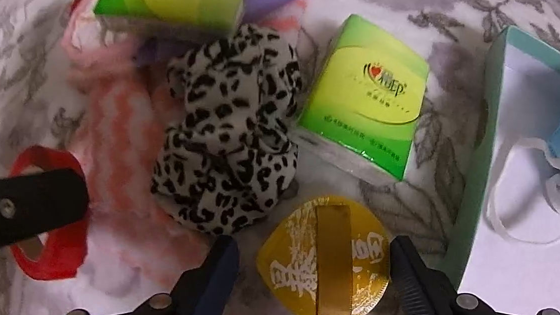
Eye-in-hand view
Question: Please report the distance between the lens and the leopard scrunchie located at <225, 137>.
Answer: 10 cm

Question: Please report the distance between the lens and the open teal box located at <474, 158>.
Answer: 13 cm

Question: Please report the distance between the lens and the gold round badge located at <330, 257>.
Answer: 11 cm

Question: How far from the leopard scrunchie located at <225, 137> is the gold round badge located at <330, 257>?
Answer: 6 cm

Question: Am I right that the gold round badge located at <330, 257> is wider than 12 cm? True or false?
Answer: False

